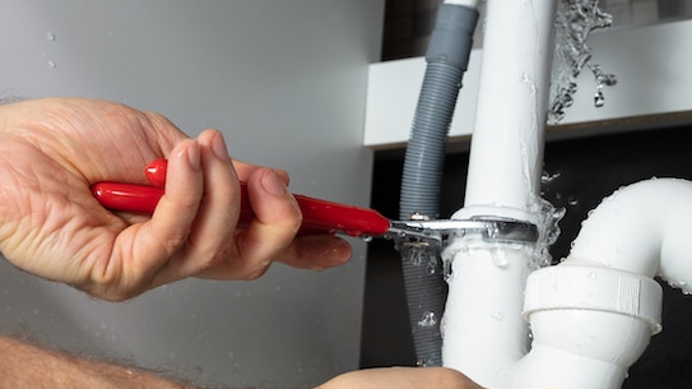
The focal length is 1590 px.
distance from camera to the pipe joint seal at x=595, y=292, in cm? 66.5 centimetres
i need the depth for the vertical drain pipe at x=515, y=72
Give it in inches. 31.0 inches
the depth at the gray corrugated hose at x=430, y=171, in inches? 33.7 inches
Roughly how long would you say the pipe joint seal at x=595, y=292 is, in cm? 5.7 centimetres
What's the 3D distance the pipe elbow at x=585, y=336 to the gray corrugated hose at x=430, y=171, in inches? 8.4 inches
